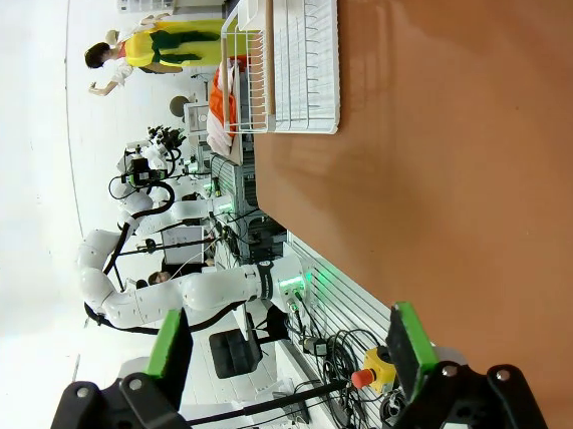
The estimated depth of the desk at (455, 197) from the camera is 41.6 cm.
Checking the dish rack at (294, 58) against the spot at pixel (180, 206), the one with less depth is the dish rack at (294, 58).
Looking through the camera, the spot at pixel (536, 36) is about 26.5 cm away.
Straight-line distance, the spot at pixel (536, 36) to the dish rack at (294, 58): 60.6 cm.
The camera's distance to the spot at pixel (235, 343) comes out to 315.5 cm.
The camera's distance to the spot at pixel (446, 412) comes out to 7.8 cm.
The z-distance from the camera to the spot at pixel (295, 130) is 85.2 cm.
